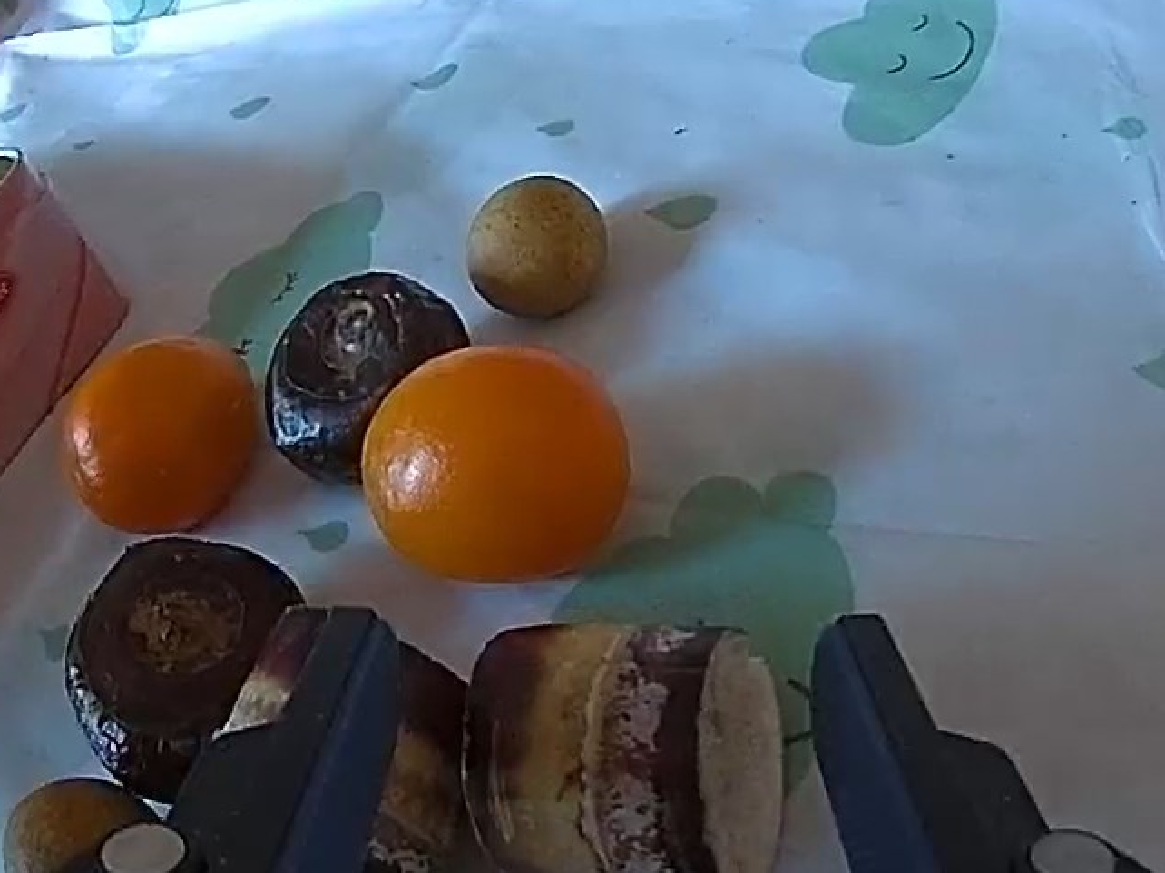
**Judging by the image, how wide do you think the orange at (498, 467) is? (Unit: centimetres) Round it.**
Maybe 4 centimetres.

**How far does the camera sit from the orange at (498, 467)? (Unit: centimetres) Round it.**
I'd say 15 centimetres.

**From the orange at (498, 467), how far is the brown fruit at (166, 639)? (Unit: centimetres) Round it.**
Approximately 5 centimetres.

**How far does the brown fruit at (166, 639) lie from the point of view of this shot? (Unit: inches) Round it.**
About 6 inches from the camera.

